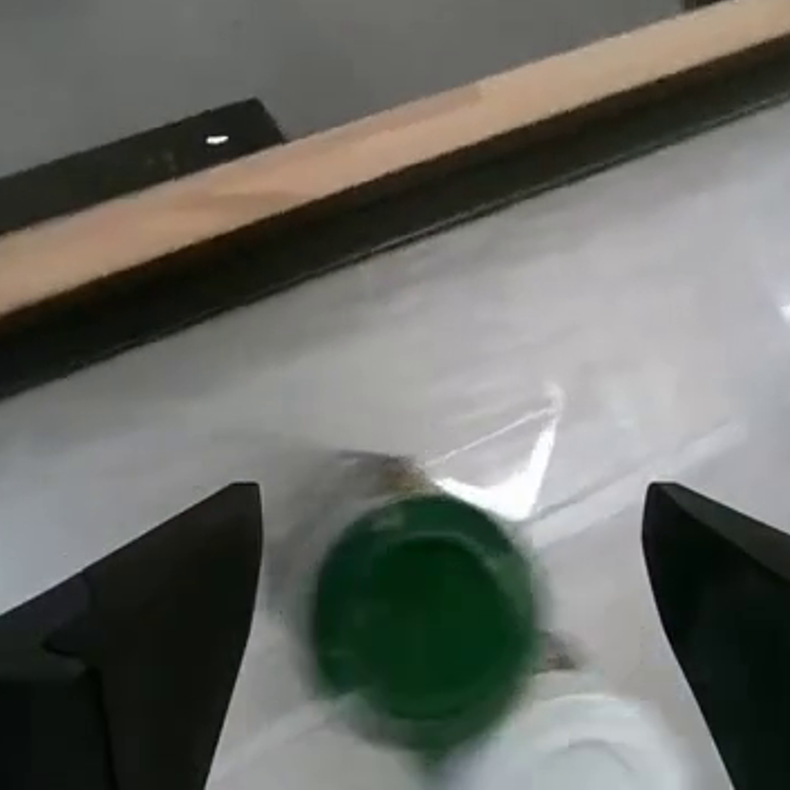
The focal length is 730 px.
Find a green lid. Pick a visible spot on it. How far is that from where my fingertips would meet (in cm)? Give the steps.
Where the fingertips would meet: at (461, 520), depth ≈ 11.0 cm
Green lid: at (421, 612), depth ≈ 12.4 cm
Ahead = object depth - fingertip depth = 12.4 - 11.0 = 1.4 cm
Right of the fingertips ≈ -0.5 cm
Down from the fingertips ≈ 1.8 cm
Distance = sqrt(ahead^2 + right^2 + down^2) = sqrt(1.4^2 + (-0.5)^2 + 1.8^2) = 2.3 cm
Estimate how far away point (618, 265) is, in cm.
25.6
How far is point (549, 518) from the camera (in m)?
0.24
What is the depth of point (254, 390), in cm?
22.6
